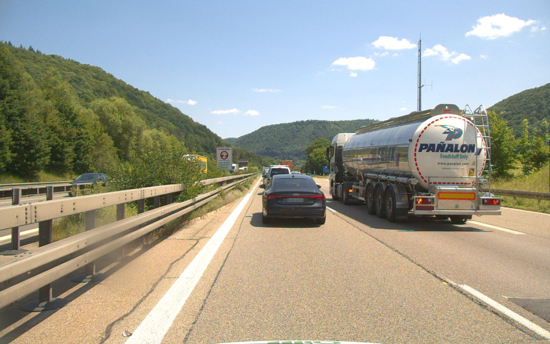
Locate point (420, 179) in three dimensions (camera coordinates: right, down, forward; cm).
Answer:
(382, 25, 1252)

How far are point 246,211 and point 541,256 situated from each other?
11151 mm

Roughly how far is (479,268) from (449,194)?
4705 millimetres

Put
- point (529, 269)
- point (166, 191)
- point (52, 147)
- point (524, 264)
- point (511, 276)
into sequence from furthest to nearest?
point (52, 147) > point (166, 191) > point (524, 264) > point (529, 269) > point (511, 276)

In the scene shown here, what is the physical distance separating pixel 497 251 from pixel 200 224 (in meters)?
7.90

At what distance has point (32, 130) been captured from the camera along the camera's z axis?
4481 centimetres

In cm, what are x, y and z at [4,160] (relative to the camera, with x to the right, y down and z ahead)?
(-2433, -72, 4085)

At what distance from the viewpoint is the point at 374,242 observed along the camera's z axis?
34.0 ft

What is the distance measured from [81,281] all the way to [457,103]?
10534 millimetres

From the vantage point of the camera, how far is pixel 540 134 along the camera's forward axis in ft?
107

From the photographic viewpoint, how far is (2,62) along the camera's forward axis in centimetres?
4308

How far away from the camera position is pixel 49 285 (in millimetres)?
4168

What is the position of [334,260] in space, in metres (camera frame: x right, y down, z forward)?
(0.96, 1.53, 8.09)

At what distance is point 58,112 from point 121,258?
55.1m

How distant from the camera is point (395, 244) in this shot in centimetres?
1006

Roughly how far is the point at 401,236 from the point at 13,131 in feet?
139

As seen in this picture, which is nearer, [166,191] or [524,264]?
[524,264]

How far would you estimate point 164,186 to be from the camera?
1174 cm

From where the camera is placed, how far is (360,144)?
782 inches

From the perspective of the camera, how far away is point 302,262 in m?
7.99

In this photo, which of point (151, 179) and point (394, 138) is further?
point (394, 138)

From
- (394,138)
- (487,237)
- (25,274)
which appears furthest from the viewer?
(394,138)

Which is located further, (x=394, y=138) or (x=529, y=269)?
(x=394, y=138)
